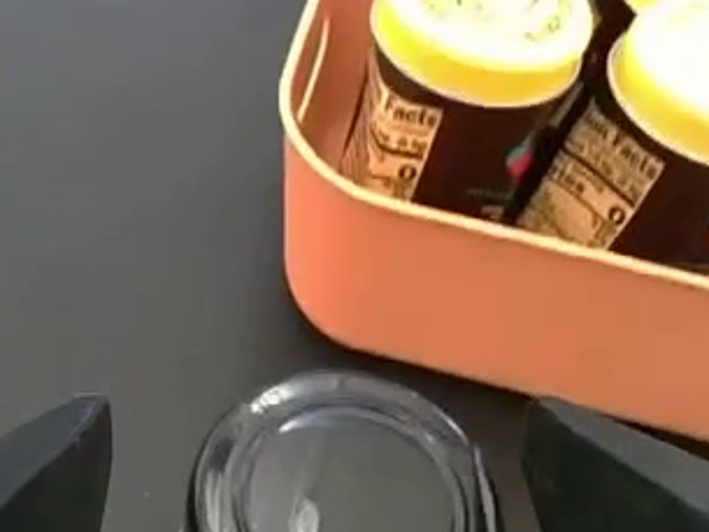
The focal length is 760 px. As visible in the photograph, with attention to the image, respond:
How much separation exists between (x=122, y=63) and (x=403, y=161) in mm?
171

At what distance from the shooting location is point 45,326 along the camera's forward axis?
0.740ft

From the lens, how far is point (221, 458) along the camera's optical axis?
4.02 inches

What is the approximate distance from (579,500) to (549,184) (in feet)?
0.441

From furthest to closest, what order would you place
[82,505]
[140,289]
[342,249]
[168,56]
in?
[168,56]
[140,289]
[342,249]
[82,505]

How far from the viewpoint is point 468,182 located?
0.201 meters

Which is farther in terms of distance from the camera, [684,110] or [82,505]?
[684,110]

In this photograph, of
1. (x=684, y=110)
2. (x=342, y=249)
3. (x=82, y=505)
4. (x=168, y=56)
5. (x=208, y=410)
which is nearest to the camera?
(x=82, y=505)

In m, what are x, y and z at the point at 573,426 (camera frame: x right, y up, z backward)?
(0.027, -0.020, -0.096)

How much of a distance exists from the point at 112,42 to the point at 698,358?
255 millimetres

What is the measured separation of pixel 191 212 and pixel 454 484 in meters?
0.186

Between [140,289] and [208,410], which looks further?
[140,289]

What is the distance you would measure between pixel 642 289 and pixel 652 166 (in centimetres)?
2.9

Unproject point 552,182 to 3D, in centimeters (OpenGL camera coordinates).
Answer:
(5.2, 2.2, -21.5)

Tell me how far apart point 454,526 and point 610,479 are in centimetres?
2.3

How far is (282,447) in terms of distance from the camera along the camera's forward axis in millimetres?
103

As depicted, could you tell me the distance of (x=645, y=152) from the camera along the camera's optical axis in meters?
0.186

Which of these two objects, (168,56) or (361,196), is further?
(168,56)

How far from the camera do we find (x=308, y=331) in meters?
0.247

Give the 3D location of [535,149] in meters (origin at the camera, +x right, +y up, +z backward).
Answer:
(0.045, 0.029, -0.201)

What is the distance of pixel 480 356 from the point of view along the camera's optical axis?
0.737 feet

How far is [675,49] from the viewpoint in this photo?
181mm

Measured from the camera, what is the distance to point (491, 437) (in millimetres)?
236
